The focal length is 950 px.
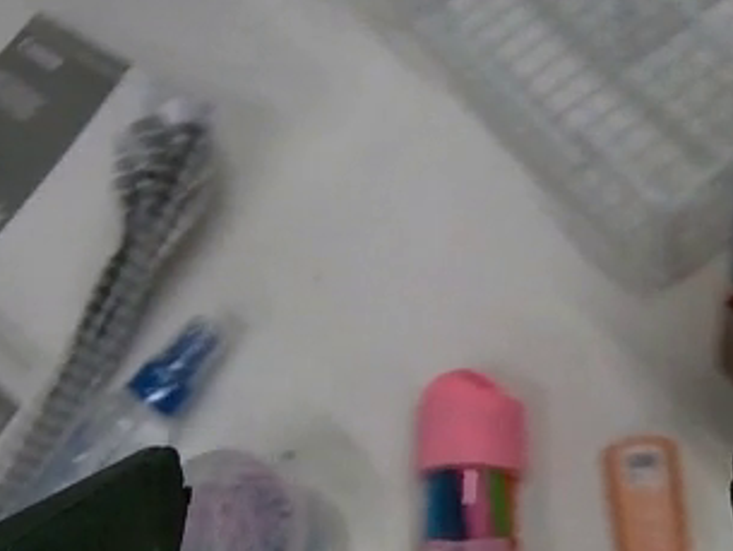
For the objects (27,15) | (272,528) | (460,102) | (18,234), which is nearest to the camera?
(272,528)

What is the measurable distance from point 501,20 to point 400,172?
0.090 m

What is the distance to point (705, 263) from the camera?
37.3 centimetres

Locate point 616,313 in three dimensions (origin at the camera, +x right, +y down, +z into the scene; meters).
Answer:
(0.101, 0.015, 0.375)

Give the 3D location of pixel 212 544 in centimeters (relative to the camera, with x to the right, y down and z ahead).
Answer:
(-5.4, 9.5, 33.9)

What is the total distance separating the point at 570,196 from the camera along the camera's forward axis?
40.3 cm

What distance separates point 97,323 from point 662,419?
23.4 centimetres

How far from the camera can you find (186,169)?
1.345 feet

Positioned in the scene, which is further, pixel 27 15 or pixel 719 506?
pixel 27 15

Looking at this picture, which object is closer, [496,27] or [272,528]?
[272,528]

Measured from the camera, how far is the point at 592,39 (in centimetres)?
43.3

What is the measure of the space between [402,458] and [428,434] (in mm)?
44

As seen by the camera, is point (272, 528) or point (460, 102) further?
point (460, 102)

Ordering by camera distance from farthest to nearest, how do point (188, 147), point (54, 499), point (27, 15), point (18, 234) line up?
point (27, 15) → point (18, 234) → point (188, 147) → point (54, 499)

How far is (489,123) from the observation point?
43.1 centimetres

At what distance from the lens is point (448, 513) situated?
323 mm

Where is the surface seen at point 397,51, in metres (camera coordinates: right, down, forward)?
(0.016, -0.106, 0.463)

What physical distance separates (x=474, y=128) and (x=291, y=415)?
0.496ft

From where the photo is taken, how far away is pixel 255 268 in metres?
0.434

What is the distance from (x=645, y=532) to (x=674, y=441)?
40 millimetres

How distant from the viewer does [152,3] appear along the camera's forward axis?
52.1 cm

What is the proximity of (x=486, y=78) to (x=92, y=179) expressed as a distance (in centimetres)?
19.3

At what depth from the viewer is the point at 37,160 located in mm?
492
